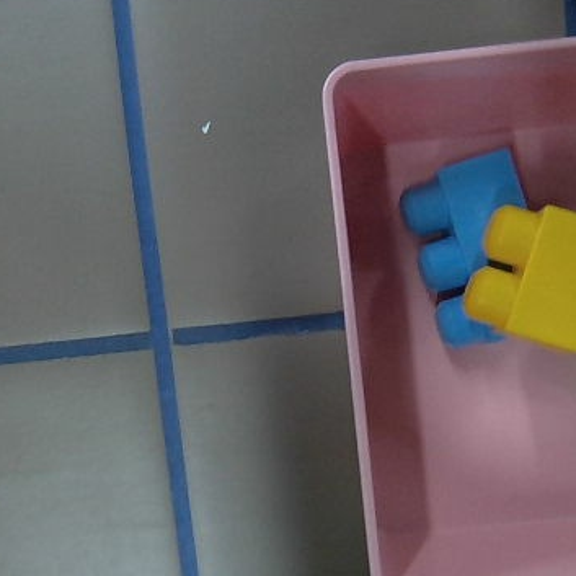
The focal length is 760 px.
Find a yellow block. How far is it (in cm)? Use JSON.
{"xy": [560, 250], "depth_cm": 35.4}
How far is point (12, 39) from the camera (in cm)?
42.3
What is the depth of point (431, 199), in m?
0.389
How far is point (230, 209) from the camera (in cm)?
42.5
